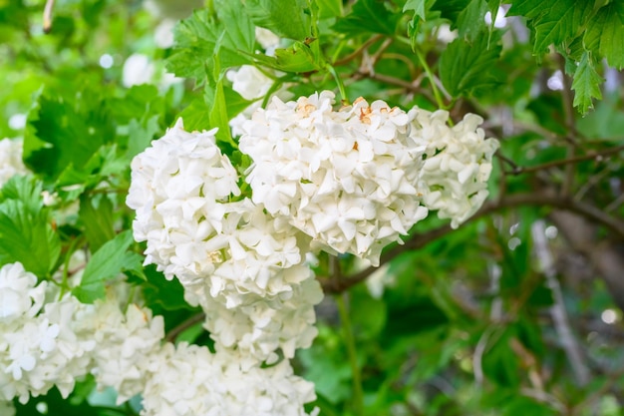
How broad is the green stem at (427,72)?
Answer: 0.3 centimetres.
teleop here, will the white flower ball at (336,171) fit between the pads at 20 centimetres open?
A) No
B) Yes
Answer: B)
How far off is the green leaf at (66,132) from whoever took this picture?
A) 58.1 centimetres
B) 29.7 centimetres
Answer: A)
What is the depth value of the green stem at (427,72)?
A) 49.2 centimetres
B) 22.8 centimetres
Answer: A)
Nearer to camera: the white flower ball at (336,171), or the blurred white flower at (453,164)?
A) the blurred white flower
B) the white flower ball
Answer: B)
